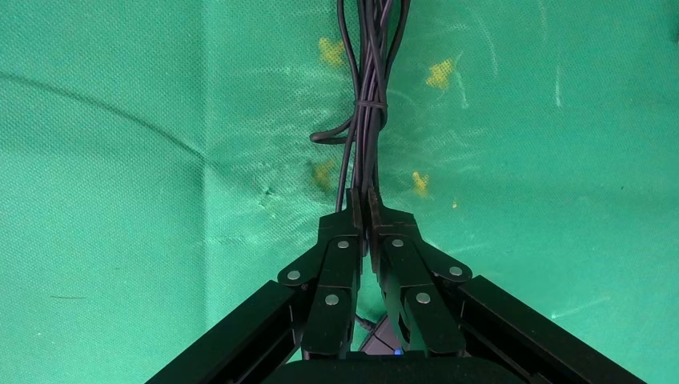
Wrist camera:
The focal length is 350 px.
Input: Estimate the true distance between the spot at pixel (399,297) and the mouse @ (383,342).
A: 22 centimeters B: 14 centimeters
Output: B
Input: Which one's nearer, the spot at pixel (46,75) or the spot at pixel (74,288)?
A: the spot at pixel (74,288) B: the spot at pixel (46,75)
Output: B
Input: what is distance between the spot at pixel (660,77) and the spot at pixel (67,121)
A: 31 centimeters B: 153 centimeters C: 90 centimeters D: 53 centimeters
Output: A
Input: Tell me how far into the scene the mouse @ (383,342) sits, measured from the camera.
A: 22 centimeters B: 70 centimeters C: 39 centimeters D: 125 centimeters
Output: A
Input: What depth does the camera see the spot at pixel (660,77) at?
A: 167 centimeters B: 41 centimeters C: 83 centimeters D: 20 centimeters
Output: D
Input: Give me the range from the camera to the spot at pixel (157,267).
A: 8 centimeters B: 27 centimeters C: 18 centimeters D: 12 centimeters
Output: C
